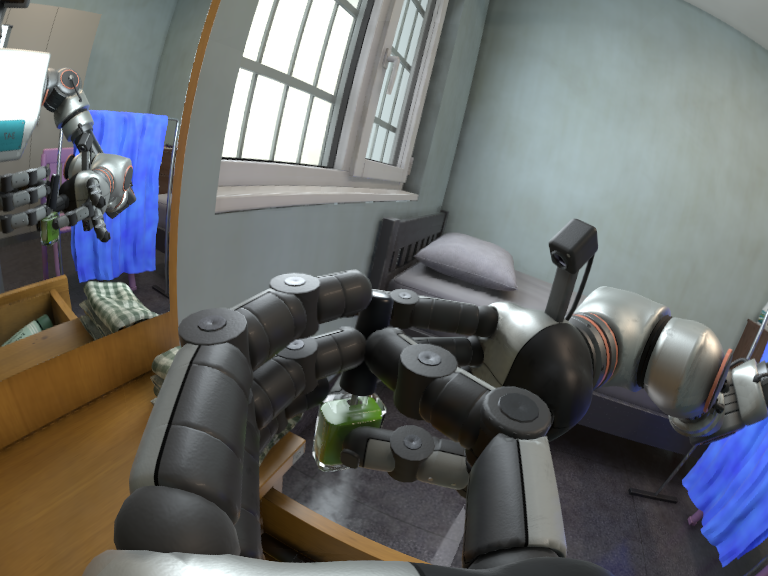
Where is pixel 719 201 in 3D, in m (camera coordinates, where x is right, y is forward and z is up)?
(2.069, 1.320, 0.533)

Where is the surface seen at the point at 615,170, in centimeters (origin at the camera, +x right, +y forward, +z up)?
(134.3, 157.7, 68.2)

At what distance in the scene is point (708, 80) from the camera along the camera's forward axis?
3.708ft

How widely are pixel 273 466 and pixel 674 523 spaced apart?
1.611 m

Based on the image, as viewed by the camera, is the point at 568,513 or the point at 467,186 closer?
the point at 568,513

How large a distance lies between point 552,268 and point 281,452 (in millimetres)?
1969

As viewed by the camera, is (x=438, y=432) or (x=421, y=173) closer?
(x=438, y=432)

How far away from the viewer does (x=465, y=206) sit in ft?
6.486

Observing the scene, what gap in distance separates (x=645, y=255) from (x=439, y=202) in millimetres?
1320

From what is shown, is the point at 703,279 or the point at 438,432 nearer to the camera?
the point at 438,432

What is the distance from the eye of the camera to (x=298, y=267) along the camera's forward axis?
30.57 inches

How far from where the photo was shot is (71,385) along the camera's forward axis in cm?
19.4

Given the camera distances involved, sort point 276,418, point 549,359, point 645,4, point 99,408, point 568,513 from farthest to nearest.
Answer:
point 645,4 → point 568,513 → point 99,408 → point 549,359 → point 276,418

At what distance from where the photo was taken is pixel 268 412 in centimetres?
9.0

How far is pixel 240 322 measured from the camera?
0.251 ft

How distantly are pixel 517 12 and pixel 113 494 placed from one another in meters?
2.510

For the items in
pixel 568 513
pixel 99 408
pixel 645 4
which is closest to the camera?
pixel 99 408

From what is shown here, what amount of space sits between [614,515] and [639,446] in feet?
1.960

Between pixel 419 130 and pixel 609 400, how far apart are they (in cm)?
136.1

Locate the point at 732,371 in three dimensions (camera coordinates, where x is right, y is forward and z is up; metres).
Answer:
(0.512, 0.300, -0.123)

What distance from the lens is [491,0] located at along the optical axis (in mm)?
1538

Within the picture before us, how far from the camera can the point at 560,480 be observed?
104.6 cm

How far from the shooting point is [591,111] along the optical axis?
1.538 meters
